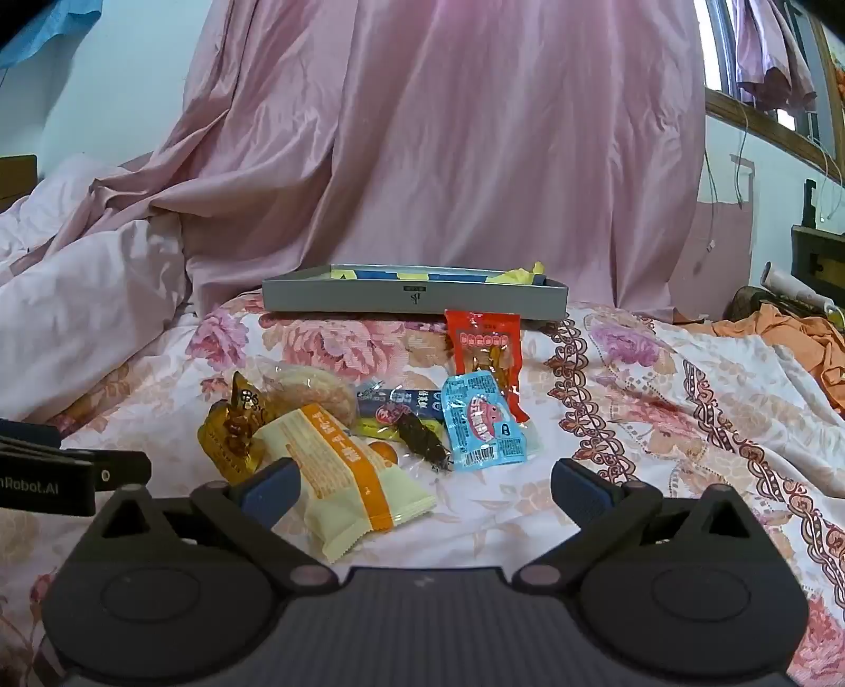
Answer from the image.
With pixel x growing to the right, is the x of the gold wrapper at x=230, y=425 minus the x of the red packet at x=485, y=340 negative or positive? negative
Which way, right or left, should the robot turn its wrist to bring the gold wrapper to the middle of the picture? left
